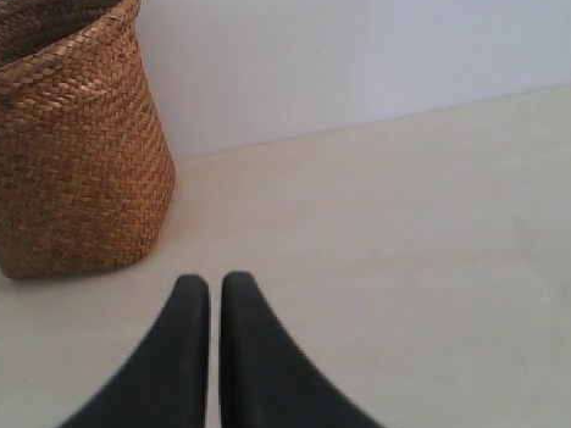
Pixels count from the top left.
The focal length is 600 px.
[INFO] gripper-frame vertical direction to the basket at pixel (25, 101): down
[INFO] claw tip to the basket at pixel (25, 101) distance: 392 mm
